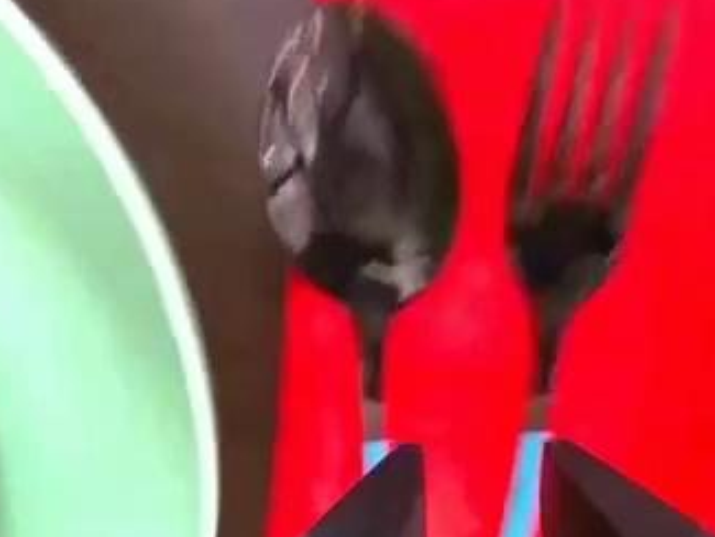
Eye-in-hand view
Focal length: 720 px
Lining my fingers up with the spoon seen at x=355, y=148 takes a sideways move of 2.1cm to the left.
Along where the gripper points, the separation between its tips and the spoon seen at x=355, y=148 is 4.7cm.
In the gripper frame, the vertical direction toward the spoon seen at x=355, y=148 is up.
